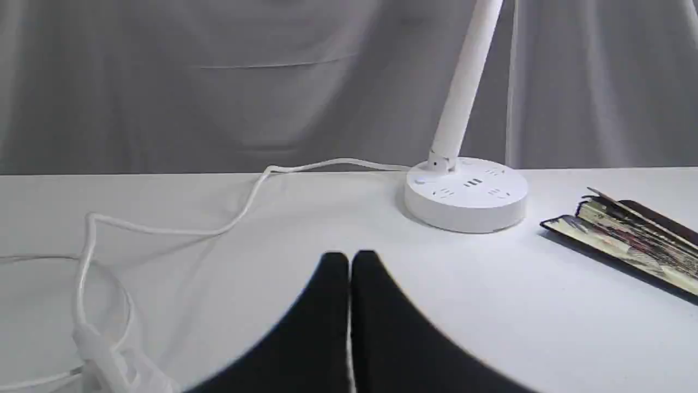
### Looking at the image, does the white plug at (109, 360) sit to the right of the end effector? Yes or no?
No

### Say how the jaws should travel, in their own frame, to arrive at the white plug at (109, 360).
14.8 cm left / 15.2 cm down / 15.0 cm forward

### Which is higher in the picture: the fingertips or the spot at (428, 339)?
The fingertips

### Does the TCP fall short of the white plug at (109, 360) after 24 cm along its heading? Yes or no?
No

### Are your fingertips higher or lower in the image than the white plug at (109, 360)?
Higher

